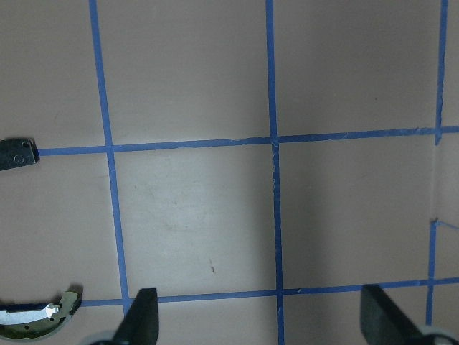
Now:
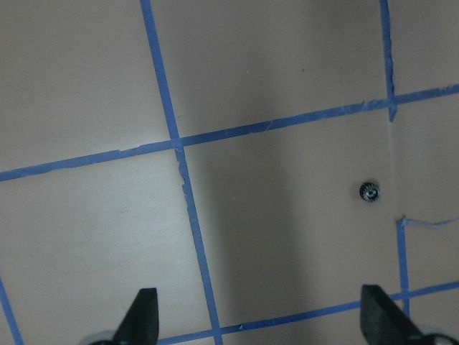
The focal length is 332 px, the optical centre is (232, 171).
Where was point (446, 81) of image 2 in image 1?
out of view
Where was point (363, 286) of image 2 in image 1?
on the gripper
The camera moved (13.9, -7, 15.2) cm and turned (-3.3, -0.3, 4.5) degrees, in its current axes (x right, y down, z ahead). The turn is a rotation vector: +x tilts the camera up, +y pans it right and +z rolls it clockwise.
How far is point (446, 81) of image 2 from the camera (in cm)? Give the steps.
Match in image 1: out of view, so can't triangulate
Depth ≈ 33.0 cm
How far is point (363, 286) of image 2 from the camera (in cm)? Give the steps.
Match in image 1: it moves with the camera, so can't triangulate
Depth ≈ 14.2 cm
